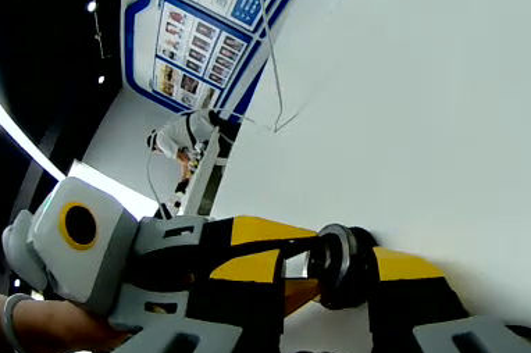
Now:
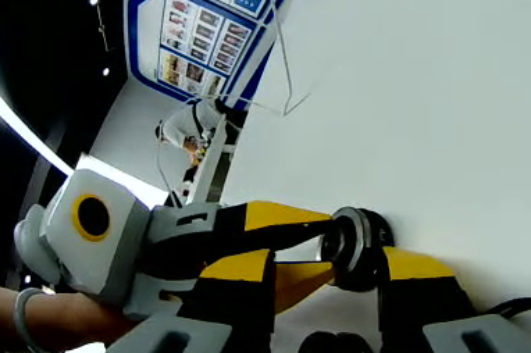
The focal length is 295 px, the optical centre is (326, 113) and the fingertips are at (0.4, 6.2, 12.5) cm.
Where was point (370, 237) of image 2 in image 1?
[356, 254]
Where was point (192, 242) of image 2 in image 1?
[180, 254]
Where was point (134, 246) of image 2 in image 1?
[120, 257]
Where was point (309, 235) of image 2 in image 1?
[296, 251]
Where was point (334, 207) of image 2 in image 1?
[320, 224]
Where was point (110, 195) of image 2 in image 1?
[98, 204]
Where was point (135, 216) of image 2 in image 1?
[122, 226]
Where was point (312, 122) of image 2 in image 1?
[301, 140]
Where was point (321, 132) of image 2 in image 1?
[310, 150]
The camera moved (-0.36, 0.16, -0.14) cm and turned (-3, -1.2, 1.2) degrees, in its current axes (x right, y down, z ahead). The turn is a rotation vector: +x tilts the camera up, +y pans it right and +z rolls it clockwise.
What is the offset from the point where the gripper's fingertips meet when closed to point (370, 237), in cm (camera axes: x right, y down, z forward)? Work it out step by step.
Same point in image 1: (356, 254)
Lens distortion: too large to triangulate
Depth by eye ≈ 12.3 cm
Right of the camera ≈ 2.0 cm
Down from the camera ≈ 5.6 cm
Offset = (right, down, depth) - fingertips = (2.0, 5.6, 12.3) - (0.4, 6.2, 12.5) = (1.6, -0.6, -0.2) cm
Would the fingertips close on that exact spot? yes
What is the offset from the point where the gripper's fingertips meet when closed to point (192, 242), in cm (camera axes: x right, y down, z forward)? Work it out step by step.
Same point in image 1: (180, 254)
Lens distortion: too large to triangulate
Depth by eye ≈ 15.1 cm
Right of the camera ≈ -8.0 cm
Down from the camera ≈ 7.7 cm
Offset = (right, down, depth) - fingertips = (-8.0, 7.7, 15.1) - (0.4, 6.2, 12.5) = (-8.4, 1.5, 2.6) cm
Would the fingertips close on that exact spot? no
